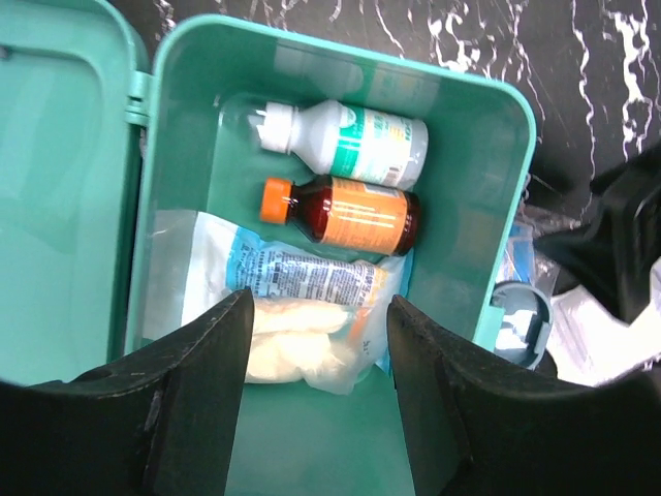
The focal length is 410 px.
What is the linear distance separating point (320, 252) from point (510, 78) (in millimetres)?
184

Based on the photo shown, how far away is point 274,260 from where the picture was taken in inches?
10.39

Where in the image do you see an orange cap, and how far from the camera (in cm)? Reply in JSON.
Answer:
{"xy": [276, 200], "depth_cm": 24.9}

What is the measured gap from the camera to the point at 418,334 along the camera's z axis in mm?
101

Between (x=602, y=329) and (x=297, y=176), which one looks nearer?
(x=297, y=176)

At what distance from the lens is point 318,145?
0.239 metres

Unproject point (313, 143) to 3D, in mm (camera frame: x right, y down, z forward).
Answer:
(-6, -64, 239)

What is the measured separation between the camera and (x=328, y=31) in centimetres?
26.8

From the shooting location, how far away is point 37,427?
44 mm

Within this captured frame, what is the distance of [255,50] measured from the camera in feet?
0.569

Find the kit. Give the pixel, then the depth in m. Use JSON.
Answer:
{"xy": [454, 269], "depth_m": 0.216}

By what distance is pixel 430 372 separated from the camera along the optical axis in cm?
9.0

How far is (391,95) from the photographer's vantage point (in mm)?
210

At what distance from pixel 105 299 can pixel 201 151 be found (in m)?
0.098

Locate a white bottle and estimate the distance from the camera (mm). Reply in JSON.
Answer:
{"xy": [346, 143], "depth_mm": 237}

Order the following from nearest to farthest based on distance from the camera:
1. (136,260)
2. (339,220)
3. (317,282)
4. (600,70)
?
(136,260) < (339,220) < (317,282) < (600,70)

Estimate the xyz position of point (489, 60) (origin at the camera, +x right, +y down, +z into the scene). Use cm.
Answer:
(11.7, -13.4, 28.2)

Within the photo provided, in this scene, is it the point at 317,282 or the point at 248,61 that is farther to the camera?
the point at 317,282

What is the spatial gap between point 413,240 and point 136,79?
17.7cm

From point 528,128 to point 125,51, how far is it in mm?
166
